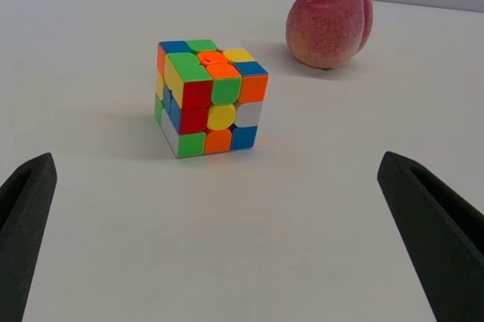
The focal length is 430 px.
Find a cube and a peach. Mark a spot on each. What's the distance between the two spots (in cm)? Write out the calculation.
Cube: at (212, 79), depth ≈ 25.0 cm
Peach: at (330, 16), depth ≈ 35.5 cm
Offset in the image plane ≈ 13.1 cm
Depth offset = 35.5 - 25.0 = 10.5 cm
Straight-line distance = √(offset in the image plane² + depth offset²) = √(13.1² + 10.5²) = 16.8 cm
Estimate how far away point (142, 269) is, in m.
0.21
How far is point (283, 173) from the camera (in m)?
0.28
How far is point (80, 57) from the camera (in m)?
0.38
